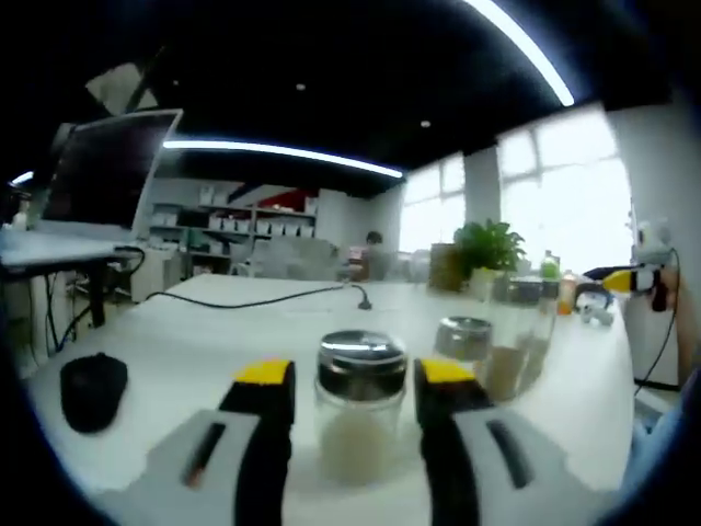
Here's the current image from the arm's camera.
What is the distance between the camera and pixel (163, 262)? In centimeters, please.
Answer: I'd estimate 250.2 centimeters.
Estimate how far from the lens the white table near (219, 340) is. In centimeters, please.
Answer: It's 26.0 centimeters away.
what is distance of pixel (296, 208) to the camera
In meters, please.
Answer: 5.121 meters or so.
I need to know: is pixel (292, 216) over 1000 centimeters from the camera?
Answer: no
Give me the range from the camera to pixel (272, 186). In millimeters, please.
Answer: Somewhere near 4928 millimeters.
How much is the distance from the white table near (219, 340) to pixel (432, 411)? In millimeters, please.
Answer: That's roughly 296 millimeters.
